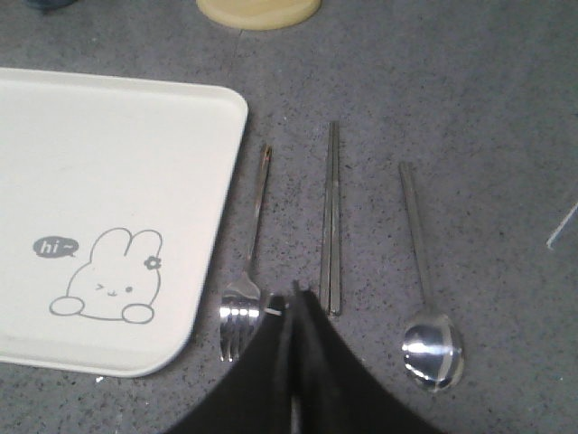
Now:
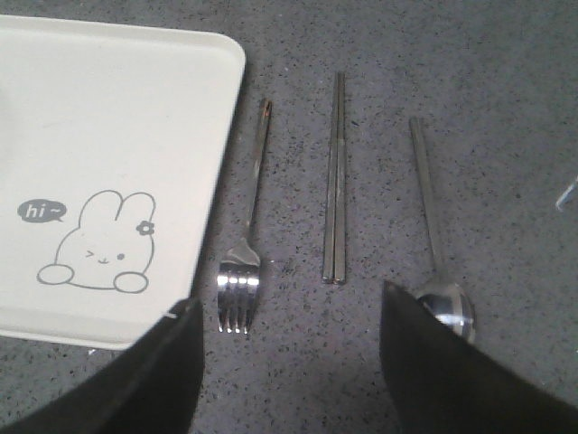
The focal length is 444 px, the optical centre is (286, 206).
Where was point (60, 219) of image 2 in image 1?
[72, 254]
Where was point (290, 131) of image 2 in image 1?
[288, 174]
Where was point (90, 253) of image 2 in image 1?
[100, 286]
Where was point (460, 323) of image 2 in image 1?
[449, 353]
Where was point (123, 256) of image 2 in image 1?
[131, 289]
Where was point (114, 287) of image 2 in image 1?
[122, 317]
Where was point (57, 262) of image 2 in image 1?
[69, 295]
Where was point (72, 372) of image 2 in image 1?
[80, 399]
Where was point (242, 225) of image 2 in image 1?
[243, 260]
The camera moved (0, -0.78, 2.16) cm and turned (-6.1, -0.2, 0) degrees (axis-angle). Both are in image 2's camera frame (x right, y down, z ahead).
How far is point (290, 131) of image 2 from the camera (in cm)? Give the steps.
Match in image 1: (288, 174)
Lens distortion: small
With the camera's turn undone = (288, 174) rotated by (6.1, 0.2, 0) degrees = (290, 126)
Disparity in y = 126 - 131 = -5 px, too small to triangulate
Estimated depth ≈ 33.7 cm
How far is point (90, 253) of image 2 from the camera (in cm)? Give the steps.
Match in image 1: (100, 286)
Lens distortion: small
With the camera's turn undone = (100, 286) rotated by (6.1, 0.2, 0) degrees = (104, 238)
Disparity in y = 238 - 253 = -15 px
Pixels from centre = 238 - 206 = 32 px
Depth = (focal length * move down - pixels from centre * move ahead) / disparity = (444 * (-0.78) - 32 * 2.16) / (-15) = (-346.32 - 69.12) / (-15) = -415.44 / (-15) = 27.7 cm
